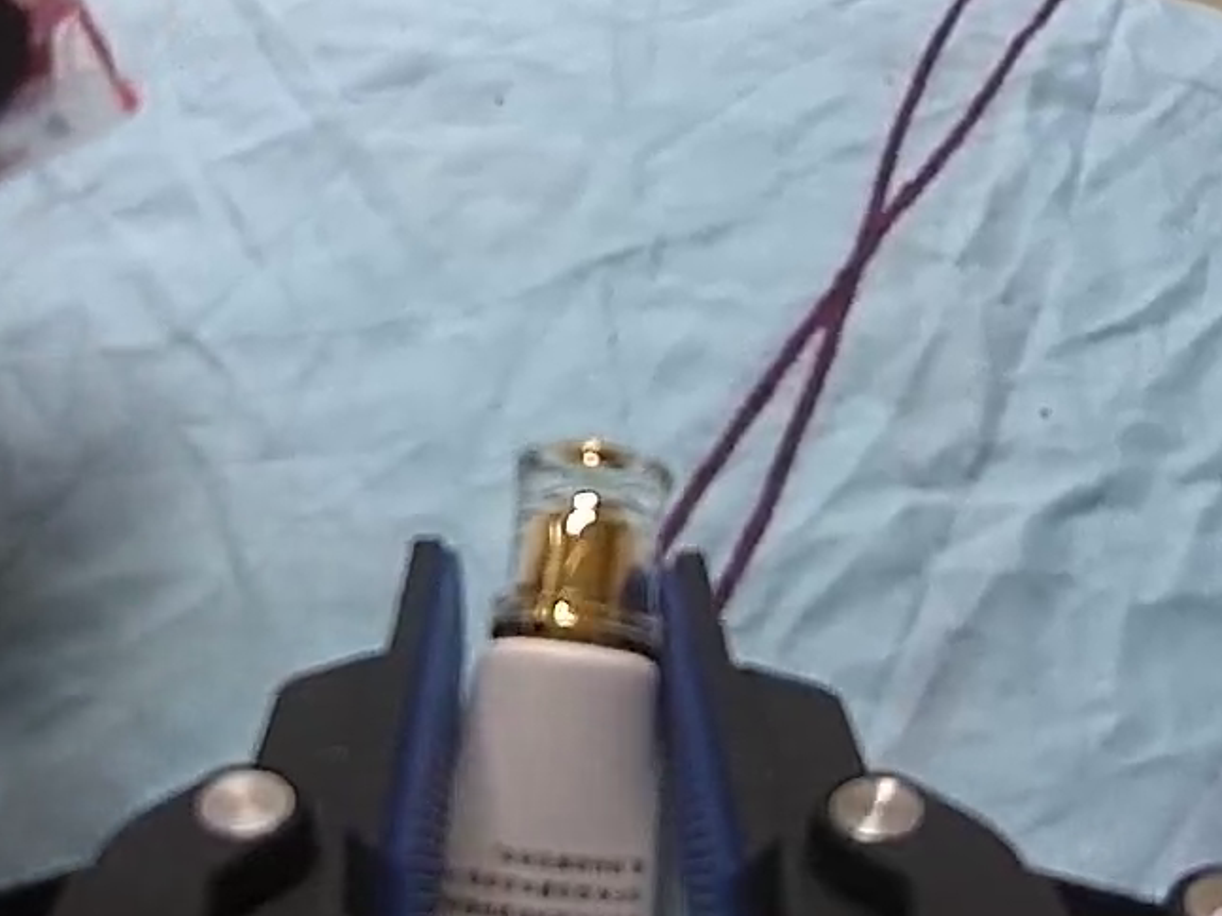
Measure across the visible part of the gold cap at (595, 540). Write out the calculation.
Real span: about 1.3 cm
Opposite edges: (522, 532), (649, 547)
Span in the image = sqrt((649 - 522)^2 + (547 - 532)^2) = 128 px
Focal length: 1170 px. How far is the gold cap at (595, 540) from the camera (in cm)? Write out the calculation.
Distance from the camera = focal length * real span / span in the image = 1170 * 1.3 / 128 = 11.9 cm
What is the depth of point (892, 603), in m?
0.135
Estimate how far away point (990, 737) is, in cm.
12.2
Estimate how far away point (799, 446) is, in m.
0.150
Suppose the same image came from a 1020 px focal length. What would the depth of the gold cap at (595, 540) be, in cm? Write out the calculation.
Distance from the camera = focal length * real span / span in the image = 1020 * 1.3 / 128 = 10.4 cm
